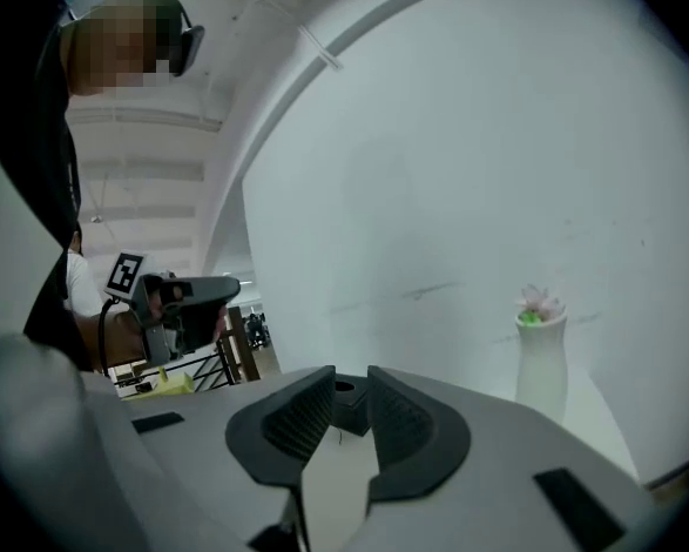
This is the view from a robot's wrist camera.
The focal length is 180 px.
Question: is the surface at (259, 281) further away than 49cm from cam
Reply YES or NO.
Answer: YES

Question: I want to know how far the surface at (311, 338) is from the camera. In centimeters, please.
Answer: about 77.1cm

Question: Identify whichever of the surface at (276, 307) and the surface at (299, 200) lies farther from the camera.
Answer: the surface at (276, 307)

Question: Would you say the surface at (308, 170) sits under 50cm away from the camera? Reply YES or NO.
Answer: NO

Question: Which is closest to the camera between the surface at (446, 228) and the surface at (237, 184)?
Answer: the surface at (446, 228)

